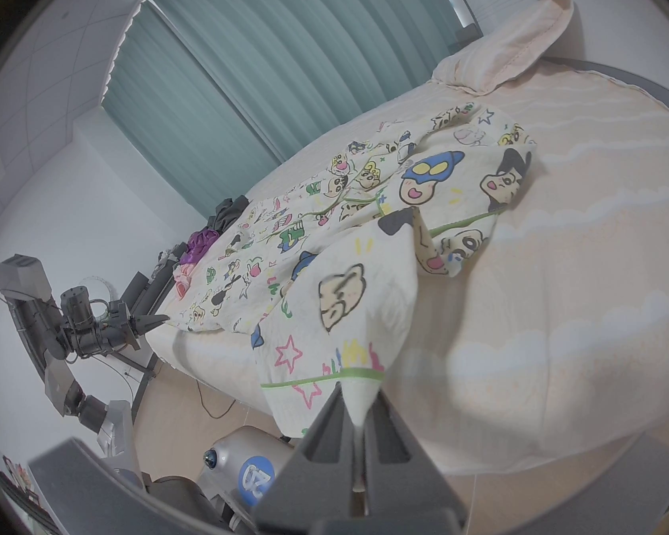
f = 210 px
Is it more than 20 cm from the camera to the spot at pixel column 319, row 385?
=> No.
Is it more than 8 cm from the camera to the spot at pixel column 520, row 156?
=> Yes.
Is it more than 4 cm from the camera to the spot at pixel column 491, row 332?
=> Yes.
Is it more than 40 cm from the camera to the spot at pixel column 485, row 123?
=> No.
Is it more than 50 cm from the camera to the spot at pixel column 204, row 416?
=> Yes.
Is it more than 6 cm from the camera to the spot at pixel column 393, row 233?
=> Yes.
